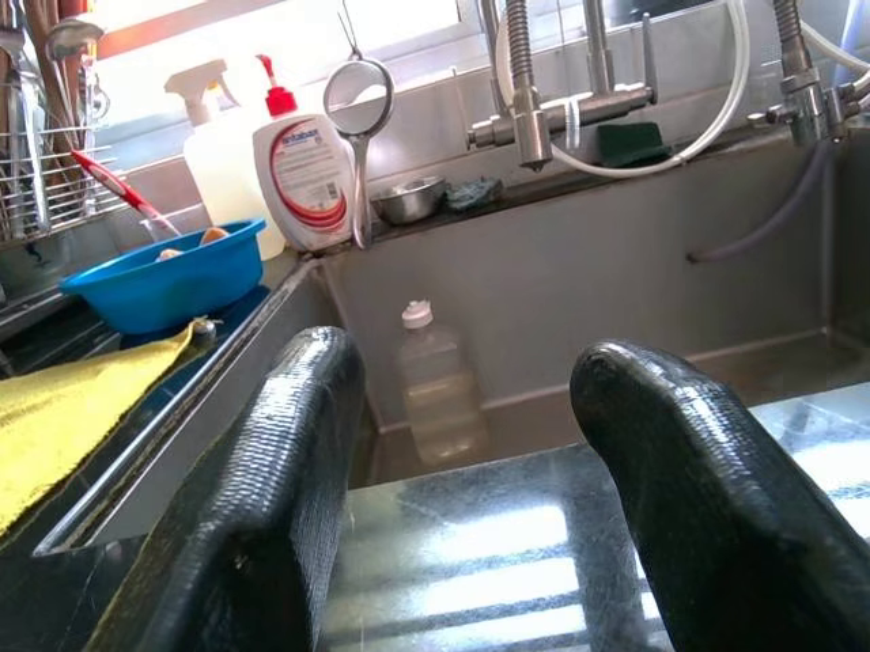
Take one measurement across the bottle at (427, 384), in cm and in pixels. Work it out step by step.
Actual size ≈ 7.4 cm
Edge pixels: (403, 390), (472, 375)
Apparent size = sqrt((472 - 403)^2 + (390 - 375)^2) = 71 px
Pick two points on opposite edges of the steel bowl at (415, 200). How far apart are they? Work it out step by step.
Actual size ≈ 7.2 cm
Edge pixels: (378, 212), (444, 191)
Apparent size = sqrt((444 - 378)^2 + (212 - 191)^2) = 69 px
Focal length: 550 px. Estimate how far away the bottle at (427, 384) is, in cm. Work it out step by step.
Depth = focal length * actual size / apparent size = 550 * 7.4 / 71 = 57.3 cm
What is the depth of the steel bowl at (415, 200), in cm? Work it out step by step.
Depth = focal length * actual size / apparent size = 550 * 7.2 / 69 = 57.4 cm
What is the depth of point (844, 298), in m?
0.550
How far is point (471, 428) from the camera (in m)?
0.567
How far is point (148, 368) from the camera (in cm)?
34.4
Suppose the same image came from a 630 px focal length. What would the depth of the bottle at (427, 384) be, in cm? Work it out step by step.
Depth = focal length * actual size / apparent size = 630 * 7.4 / 71 = 65.7 cm
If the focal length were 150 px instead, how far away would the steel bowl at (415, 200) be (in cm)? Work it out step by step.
Depth = focal length * actual size / apparent size = 150 * 7.2 / 69 = 15.7 cm
